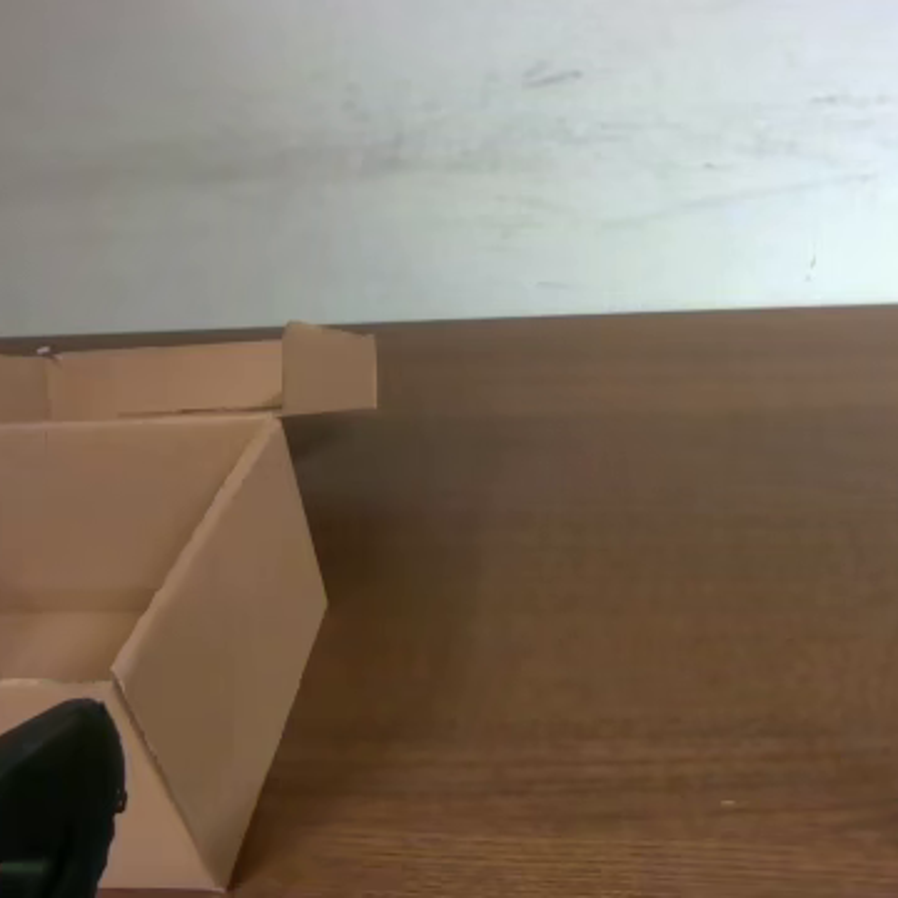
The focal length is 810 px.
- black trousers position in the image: not found
- the container at column 21, row 599 lateral position vs fingertips (centimetres): 23.4 left
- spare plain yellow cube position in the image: spare plain yellow cube not visible
